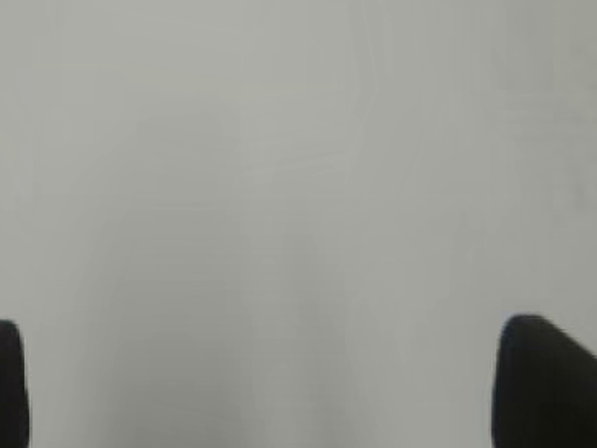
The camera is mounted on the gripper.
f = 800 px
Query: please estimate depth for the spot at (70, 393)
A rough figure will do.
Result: 0.38 m
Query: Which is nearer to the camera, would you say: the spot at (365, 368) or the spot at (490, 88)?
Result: The spot at (365, 368)
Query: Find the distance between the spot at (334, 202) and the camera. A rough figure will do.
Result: 0.43 m
